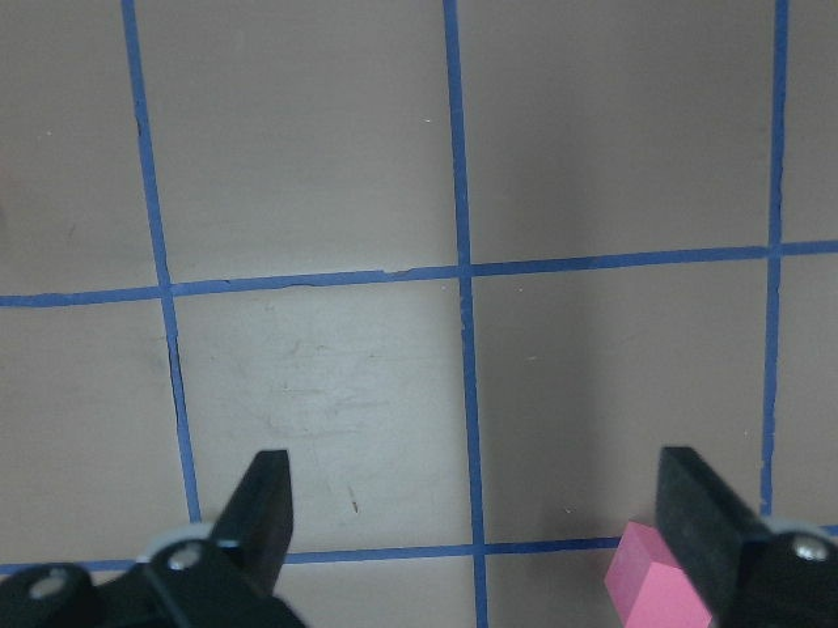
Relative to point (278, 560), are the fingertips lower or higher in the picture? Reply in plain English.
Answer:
In the picture, the fingertips appear higher than point (278, 560).
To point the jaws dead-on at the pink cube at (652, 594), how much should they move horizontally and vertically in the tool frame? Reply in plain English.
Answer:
The horizontal and vertical correction to target the pink cube at (652, 594) is 0.147 meters to the right and 0.226 meters down.
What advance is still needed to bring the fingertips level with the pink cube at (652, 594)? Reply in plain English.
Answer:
The axial distance from the jaws to the pink cube at (652, 594) is 0.254 meters.
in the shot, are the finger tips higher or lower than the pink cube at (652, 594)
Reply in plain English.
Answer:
The finger tips are higher in the shot.
